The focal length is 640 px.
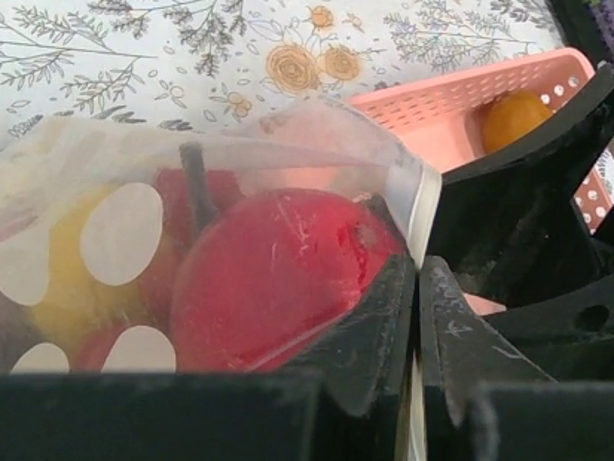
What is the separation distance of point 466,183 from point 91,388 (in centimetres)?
19.4

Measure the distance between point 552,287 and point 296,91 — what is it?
0.911 ft

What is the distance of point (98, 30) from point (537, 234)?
0.992 ft

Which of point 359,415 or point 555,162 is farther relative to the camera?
point 555,162

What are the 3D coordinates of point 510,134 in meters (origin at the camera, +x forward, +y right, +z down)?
(0.463, 0.154, -0.072)

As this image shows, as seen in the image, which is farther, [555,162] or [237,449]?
[555,162]

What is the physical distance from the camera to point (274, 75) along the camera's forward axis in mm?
446

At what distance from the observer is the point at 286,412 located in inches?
1.36

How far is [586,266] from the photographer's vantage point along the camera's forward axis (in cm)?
19.9

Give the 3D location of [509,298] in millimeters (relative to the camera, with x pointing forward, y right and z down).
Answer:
(241, 79, 27)

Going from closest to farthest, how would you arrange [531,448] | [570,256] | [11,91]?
[531,448]
[570,256]
[11,91]

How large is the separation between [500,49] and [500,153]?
0.368 m

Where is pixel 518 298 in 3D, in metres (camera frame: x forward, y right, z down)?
(0.237, 0.081, 0.026)

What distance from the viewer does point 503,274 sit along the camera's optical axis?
0.776 ft

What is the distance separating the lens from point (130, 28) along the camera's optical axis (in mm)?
415

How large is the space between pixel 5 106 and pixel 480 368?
35.7 centimetres

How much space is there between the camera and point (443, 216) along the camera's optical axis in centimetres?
22.4

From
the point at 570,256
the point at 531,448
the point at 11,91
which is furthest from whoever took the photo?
the point at 11,91

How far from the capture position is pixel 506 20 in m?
0.562

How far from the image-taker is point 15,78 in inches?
14.99

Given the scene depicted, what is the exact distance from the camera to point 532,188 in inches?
8.52

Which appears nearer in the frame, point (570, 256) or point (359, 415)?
point (359, 415)

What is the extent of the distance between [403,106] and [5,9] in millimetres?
236
